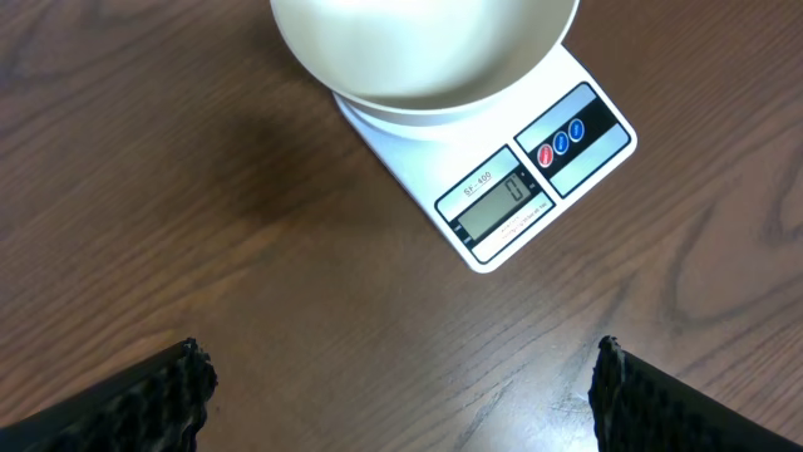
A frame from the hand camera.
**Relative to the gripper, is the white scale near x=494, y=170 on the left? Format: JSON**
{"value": false}

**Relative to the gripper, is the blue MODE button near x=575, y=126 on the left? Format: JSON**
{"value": false}

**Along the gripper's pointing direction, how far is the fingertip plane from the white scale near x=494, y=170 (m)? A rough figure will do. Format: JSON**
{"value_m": 0.20}

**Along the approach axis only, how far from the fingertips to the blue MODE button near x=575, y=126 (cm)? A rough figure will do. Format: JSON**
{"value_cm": 22}

